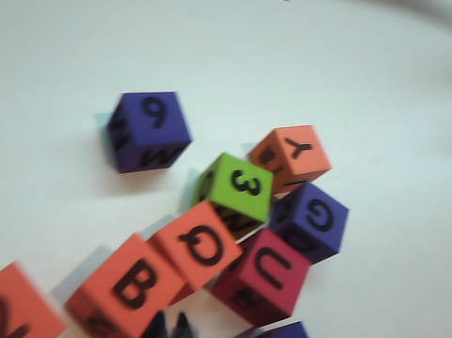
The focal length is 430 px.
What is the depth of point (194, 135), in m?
0.430
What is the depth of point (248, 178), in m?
0.366
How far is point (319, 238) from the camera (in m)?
0.368
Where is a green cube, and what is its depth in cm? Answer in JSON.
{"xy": [235, 185], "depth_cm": 35.7}
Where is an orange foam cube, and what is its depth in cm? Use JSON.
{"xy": [195, 242], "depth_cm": 31.5}
